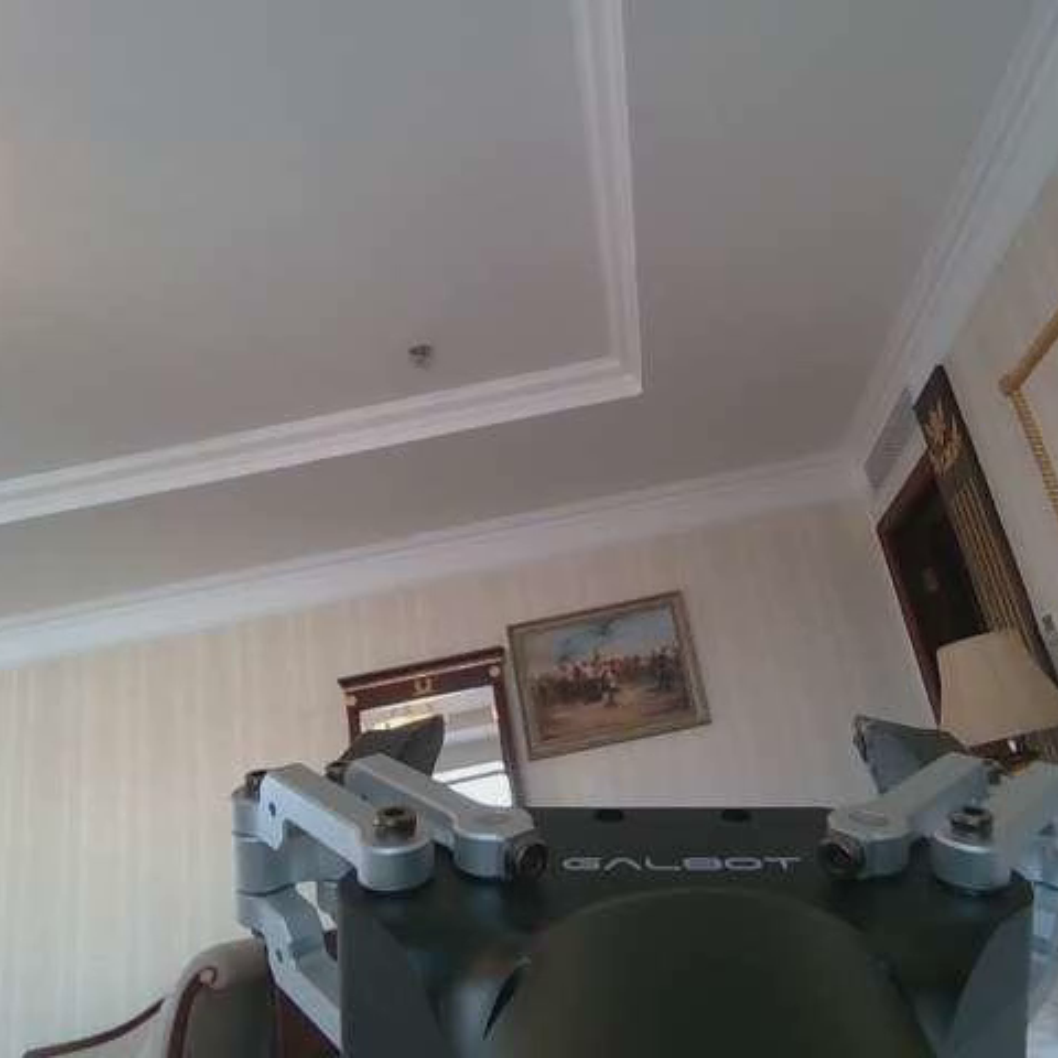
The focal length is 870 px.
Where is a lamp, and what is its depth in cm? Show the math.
Location: (999, 695)
Opposite edges: (993, 634), (1018, 734)
Size in the image = √((1018 - 993)² + (734 - 634)²) = 103 px
Actual size ≈ 29.3 cm
Depth = focal length · actual size / size in the image = 870 · 29.3 / 103 = 247.5 cm
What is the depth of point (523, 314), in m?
2.778
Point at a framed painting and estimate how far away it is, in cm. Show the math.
Location: (607, 673)
Opposite edges: (518, 693), (695, 657)
Size in the image = √((695 - 518)² + (693 - 657)²) = 181 px
Actual size ≈ 78.9 cm
Depth = focal length · actual size / size in the image = 870 · 78.9 / 181 = 379.2 cm
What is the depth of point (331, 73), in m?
1.848
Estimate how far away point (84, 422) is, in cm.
285.8
